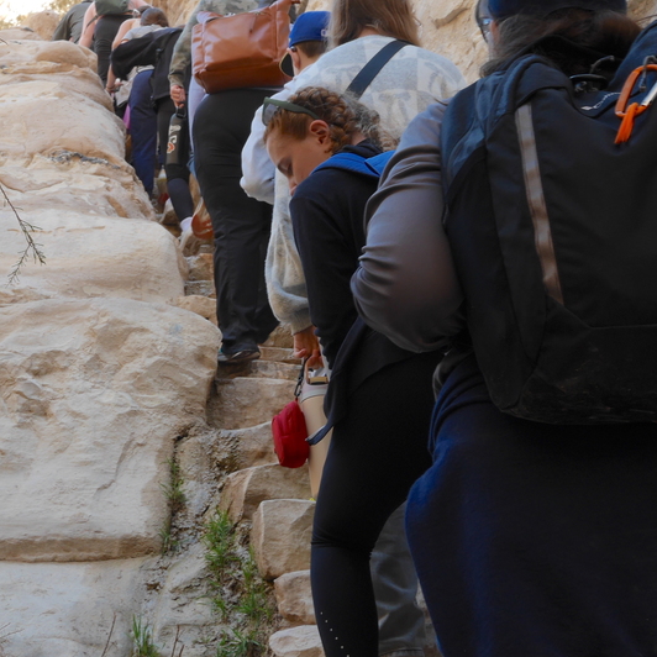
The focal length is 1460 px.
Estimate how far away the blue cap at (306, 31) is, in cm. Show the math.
Edges: (290, 29), (327, 29)
True span ≈ 11.9 cm
Span in the image = 327 - 290 = 37 px
Distance from the camera = focal length × true span / span in the image = 1460 × 11.9 / 37 = 469.6 cm
